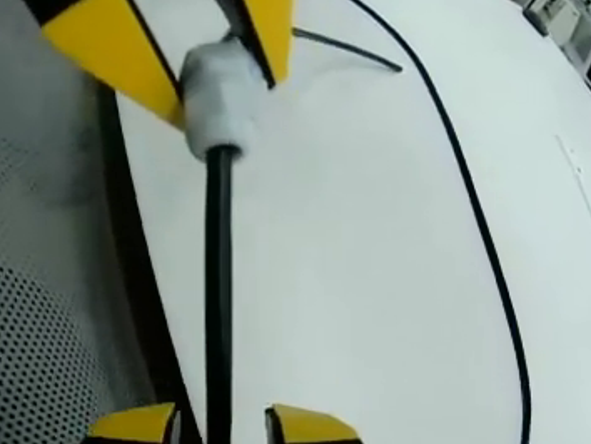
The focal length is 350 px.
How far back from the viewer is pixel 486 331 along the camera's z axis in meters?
0.231

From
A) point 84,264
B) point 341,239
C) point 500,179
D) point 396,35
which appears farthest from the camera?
point 396,35

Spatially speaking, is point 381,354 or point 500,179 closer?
point 381,354

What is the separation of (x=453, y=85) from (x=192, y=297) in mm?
343

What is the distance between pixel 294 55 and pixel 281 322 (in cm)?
21.2

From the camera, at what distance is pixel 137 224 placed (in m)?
0.188

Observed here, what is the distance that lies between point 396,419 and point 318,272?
0.103m

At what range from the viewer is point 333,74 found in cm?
27.7

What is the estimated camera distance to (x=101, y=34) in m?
0.063

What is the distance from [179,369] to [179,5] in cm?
29.3

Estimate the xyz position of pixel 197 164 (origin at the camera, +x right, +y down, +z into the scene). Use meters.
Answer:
(-0.058, -0.035, 0.204)

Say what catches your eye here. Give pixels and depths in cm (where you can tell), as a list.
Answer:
- cable [216, 284]
- gland [221, 92]: 7.9 cm

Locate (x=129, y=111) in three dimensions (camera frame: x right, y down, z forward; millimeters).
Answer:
(-105, -75, 204)

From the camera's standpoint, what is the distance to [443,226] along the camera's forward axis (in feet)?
0.824

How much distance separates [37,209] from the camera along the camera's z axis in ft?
0.534

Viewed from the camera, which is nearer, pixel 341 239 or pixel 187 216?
pixel 187 216

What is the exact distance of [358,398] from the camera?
0.181m

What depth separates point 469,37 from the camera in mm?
434
